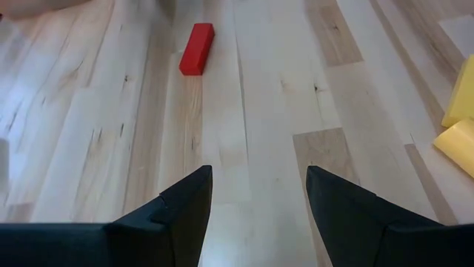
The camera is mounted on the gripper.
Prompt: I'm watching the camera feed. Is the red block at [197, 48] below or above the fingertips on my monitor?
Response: above

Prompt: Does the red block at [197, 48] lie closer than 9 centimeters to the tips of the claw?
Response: no

